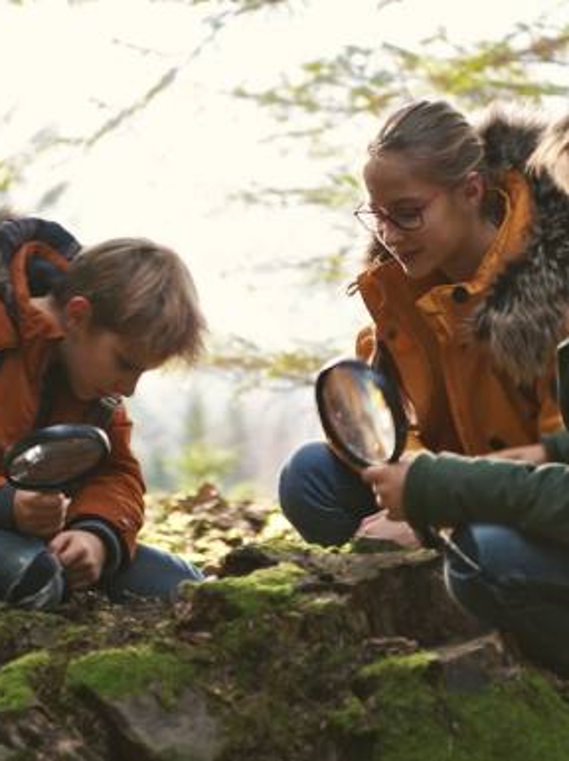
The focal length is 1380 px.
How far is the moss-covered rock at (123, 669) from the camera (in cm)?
298.0
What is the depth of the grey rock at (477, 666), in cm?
310.2
